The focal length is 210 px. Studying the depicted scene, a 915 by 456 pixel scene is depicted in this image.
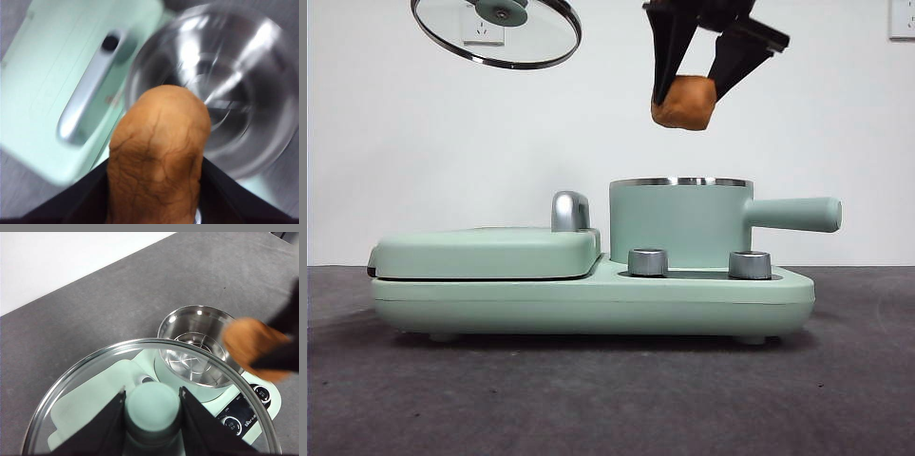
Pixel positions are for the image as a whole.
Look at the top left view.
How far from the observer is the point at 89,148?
0.827 feet

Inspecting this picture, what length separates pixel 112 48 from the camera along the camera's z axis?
8.60 inches

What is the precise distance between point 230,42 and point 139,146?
0.524 feet

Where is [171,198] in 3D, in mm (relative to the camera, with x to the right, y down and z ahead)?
(8, 37, 89)

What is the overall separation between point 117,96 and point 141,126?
0.558 ft

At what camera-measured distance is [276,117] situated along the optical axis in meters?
0.191

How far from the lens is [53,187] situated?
1.110 feet

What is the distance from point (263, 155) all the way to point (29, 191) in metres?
0.348

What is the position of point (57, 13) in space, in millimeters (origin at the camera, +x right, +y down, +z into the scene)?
(-123, -128, 273)

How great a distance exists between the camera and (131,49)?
243 mm

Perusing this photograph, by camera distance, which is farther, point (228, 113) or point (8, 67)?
point (8, 67)

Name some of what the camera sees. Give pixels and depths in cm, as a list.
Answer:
- steel pot (233,93): 22.6 cm
- potato (158,154): 8.8 cm

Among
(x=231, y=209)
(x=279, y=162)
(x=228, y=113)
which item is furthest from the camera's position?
(x=279, y=162)

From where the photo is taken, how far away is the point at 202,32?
201mm

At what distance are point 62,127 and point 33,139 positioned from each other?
0.219 feet

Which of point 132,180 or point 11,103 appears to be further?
point 11,103

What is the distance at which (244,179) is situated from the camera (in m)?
0.182

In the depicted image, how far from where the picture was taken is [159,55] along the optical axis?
20.5 cm
